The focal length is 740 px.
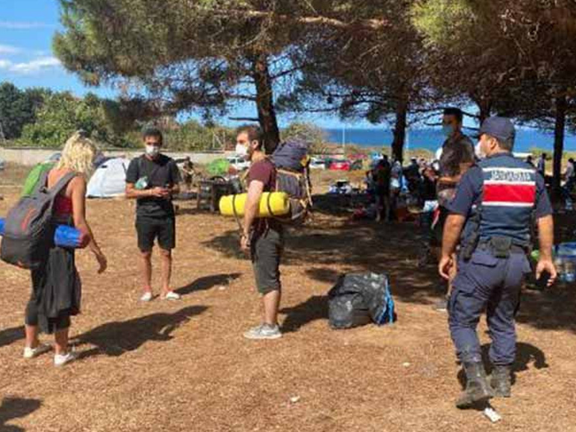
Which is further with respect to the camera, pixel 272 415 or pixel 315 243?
pixel 315 243

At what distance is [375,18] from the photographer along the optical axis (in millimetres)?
8067

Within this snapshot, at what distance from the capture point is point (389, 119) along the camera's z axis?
2368cm

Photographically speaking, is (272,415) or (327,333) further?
(327,333)

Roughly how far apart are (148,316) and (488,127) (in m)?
3.72

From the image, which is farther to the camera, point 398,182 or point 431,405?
point 398,182

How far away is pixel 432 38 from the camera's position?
5903 mm

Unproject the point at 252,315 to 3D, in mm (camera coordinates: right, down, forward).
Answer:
(-324, 902, 6739)

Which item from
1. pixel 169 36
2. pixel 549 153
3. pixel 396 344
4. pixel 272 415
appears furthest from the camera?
pixel 549 153

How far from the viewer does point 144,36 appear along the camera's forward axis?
944 centimetres

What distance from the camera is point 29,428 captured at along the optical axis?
4.17m

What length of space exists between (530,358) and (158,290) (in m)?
4.12

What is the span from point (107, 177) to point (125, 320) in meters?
17.1

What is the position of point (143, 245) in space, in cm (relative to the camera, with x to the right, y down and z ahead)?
(-138, 28, 711)

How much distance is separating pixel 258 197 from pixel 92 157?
1197mm

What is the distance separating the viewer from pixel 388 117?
23412 mm

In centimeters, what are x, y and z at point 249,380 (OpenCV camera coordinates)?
(-25, 109, 491)

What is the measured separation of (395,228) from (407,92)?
8.54 feet

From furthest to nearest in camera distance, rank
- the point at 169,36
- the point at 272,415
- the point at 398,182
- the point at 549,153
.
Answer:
the point at 549,153 → the point at 398,182 → the point at 169,36 → the point at 272,415

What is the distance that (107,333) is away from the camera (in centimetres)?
618

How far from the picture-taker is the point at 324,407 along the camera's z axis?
443 cm

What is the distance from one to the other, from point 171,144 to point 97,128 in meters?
6.16

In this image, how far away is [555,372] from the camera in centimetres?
508
